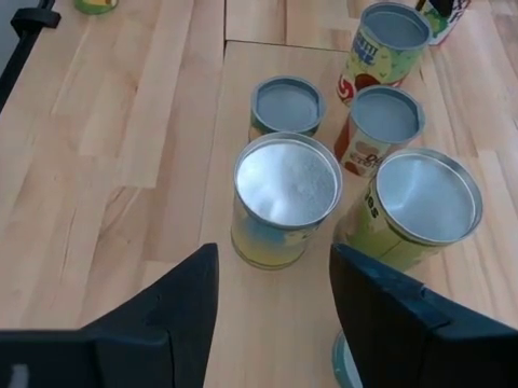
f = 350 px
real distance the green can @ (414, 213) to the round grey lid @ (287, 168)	8.3 cm
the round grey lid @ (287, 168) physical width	6.8 cm
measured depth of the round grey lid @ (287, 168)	22.6 cm
